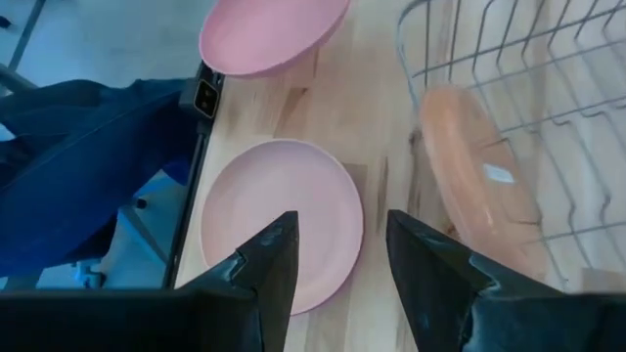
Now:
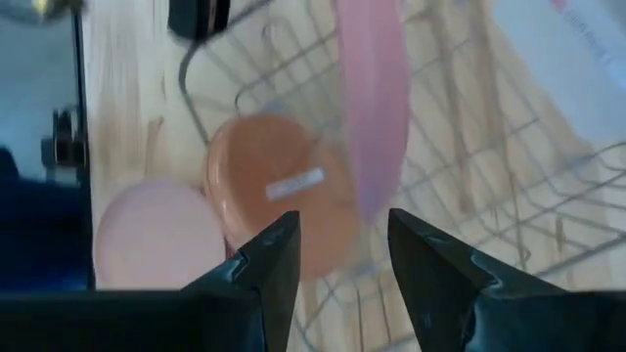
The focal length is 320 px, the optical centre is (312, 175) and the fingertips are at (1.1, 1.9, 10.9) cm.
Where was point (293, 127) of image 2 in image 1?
[487, 118]
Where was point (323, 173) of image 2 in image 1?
[512, 178]
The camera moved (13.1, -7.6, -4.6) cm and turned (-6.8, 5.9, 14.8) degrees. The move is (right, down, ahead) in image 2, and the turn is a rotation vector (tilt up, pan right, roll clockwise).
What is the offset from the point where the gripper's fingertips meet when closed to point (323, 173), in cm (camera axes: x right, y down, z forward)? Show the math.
Same point in image 1: (512, 178)
Lens distortion: small
With the camera's turn undone = (512, 178) rotated by (6.8, -5.9, -14.8) degrees = (461, 96)
Disparity in x = 461 − 323 = 138 px
Pixels from centre = 461 − 312 = 149 px
Depth = (focal length × move right − pixels from centre × move ahead) ÷ disparity = (320 × 13.1 − 149 × (-4.6)) ÷ 138 = (4192 − (-685.4)) ÷ 138 = 4877.4 ÷ 138 = 35.3 cm
Right of the camera = (x − centre x) × depth ÷ focal length = (323 − 312) × 35.3 ÷ 320 = 1.2 cm
Down from the camera = (y − centre y) × depth ÷ focal length = (173 − 175) × 35.3 ÷ 320 = -0.2 cm
Offset = (right, down, depth) − fingertips = (1.2, -0.2, 35.3) − (1.1, 1.9, 10.9) = (0.1, -2.1, 24.4) cm
Is that point where the fingertips would close? no
